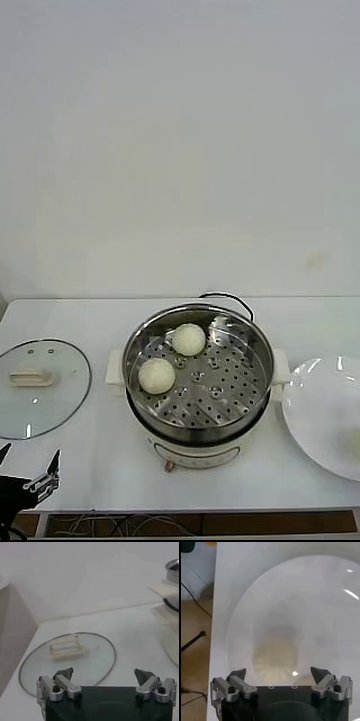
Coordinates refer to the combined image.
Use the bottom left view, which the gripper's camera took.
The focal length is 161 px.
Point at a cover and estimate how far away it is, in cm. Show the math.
Location: (68, 659)
Edge pixels: (19, 671), (115, 652)
Apparent size = √((115 − 19)² + (671 − 652)²) = 98 px
True size ≈ 28.0 cm
Depth = focal length × true size ÷ apparent size = 161 × 28.0 ÷ 98 = 46.0 cm
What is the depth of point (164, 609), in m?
0.35
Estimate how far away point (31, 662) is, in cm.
48.3
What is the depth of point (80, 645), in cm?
45.9
